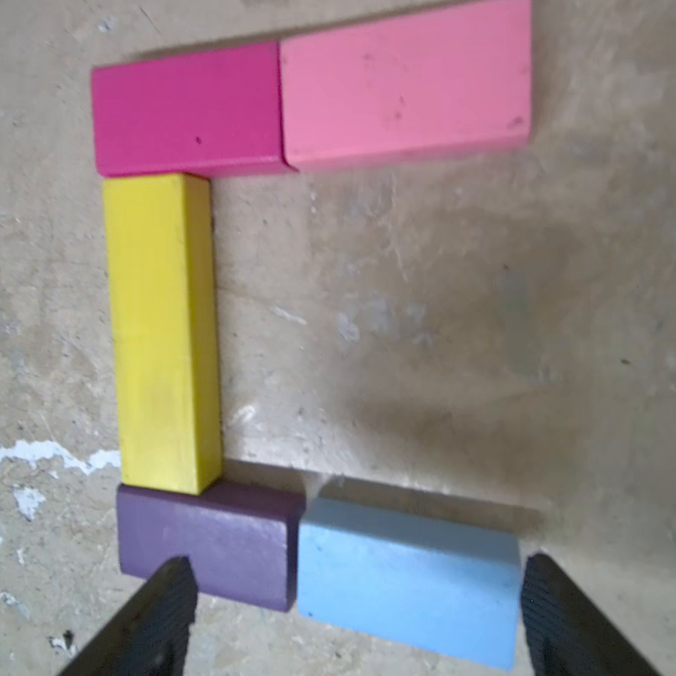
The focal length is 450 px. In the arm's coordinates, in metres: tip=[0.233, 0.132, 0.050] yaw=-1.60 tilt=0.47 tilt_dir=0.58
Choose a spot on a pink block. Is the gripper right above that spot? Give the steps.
Pink block: pixel (416, 85)
Where the gripper would land: (391, 500)
Gap right in the image ≈ 0.007 m
Gap up in the image ≈ 0.102 m
Image right, in the arm's axes = (cos(yaw), sin(yaw)) = (cos(-1.60), sin(-1.60)) = (-0.029, -1.000)
Image up, in the arm's axes = (-sin(yaw), cos(yaw)) = (1.000, -0.029)
Move = gap right · image right + gap up · image up = 0.007 · (-0.029, -1.000) + 0.102 · (1.000, -0.029) = (0.102, -0.010) m
New position = tip + move = (0.233, 0.132) + (0.102, -0.010) = (0.335, 0.122) m
Distance to move = √(0.102² + (-0.010)²) = 0.102 m
Lined up (within 0.02 m)? 0.102 ≥ 0.02, so no
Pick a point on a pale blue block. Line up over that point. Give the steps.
Pale blue block: pixel (416, 581)
Where the gripper would land: (391, 500)
Gap right in the image ≈ 0.008 m
Gap up in the image ≈ -0.017 m
Image right, in the arm's axes = (cos(yaw), sin(yaw)) = (cos(-1.60), sin(-1.60)) = (-0.029, -1.000)
Image up, in the arm's axes = (-sin(yaw), cos(yaw)) = (1.000, -0.029)
Move = gap right · image right + gap up · image up = 0.008 · (-0.029, -1.000) + (-0.017) · (1.000, -0.029) = (-0.017, -0.008) m
New position = tip + move = (0.233, 0.132) + (-0.017, -0.008) = (0.216, 0.124) m
Distance to move = √((-0.017)² + (-0.008)²) = 0.019 m
Lined up to begin with (within 0.02 m)? 0.019 < 0.02, so yes
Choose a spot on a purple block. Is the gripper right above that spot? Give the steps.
Purple block: pixel (234, 529)
Where the gripper would land: (391, 500)
Gap right in the image ≈ -0.046 m
Gap up in the image ≈ -0.010 m
Image right, in the arm's axes = (cos(yaw), sin(yaw)) = (cos(-1.60), sin(-1.60)) = (-0.029, -1.000)
Image up, in the arm's axes = (-sin(yaw), cos(yaw)) = (1.000, -0.029)
Move = gap right · image right + gap up · image up = -0.046 · (-0.029, -1.000) + (-0.010) · (1.000, -0.029) = (-0.009, 0.046) m
New position = tip + move = (0.233, 0.132) + (-0.009, 0.046) = (0.224, 0.178) m
Distance to move = √((-0.009)² + 0.046²) = 0.047 m
Lined up (within 0.02 m)? 0.047 ≥ 0.02, so no
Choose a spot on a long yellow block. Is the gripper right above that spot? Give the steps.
Long yellow block: pixel (154, 207)
Where the gripper would land: (391, 500)
Gap right in the image ≈ -0.068 m
Gap up in the image ≈ 0.079 m
Image right, in the arm's axes = (cos(yaw), sin(yaw)) = (cos(-1.60), sin(-1.60)) = (-0.029, -1.000)
Image up, in the arm's axes = (-sin(yaw), cos(yaw)) = (1.000, -0.029)
Move = gap right · image right + gap up · image up = -0.068 · (-0.029, -1.000) + 0.079 · (1.000, -0.029) = (0.081, 0.066) m
New position = tip + move = (0.233, 0.132) + (0.081, 0.066) = (0.314, 0.198) m
Distance to move = √(0.081² + 0.066²) = 0.104 m
Lined up (within 0.02 m)? 0.104 ≥ 0.02, so no
